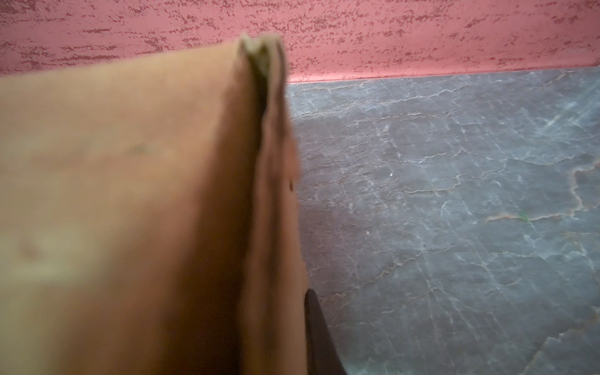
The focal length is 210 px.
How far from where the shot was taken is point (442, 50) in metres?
0.277

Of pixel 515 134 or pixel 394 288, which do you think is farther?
pixel 515 134

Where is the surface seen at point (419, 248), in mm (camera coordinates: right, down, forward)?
(99, 48, 169)

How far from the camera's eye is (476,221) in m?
0.176

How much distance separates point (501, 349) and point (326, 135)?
20.6 cm

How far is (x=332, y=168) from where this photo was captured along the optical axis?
0.215 meters

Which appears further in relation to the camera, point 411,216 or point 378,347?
point 411,216

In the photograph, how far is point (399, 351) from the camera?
137 mm

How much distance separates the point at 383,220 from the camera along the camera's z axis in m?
0.183

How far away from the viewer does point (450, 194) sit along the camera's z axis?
190mm

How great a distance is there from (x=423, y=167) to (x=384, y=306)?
0.418 ft

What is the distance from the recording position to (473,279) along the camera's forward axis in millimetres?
155

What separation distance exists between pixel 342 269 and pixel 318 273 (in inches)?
0.78

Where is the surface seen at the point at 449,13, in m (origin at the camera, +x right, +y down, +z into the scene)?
(0.179, -0.184, 0.244)

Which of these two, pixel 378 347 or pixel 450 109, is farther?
pixel 450 109

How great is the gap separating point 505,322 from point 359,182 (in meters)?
0.134

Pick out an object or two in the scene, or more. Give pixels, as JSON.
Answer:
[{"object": "box", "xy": [129, 195]}]

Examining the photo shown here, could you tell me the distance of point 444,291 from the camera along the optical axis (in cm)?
15.3
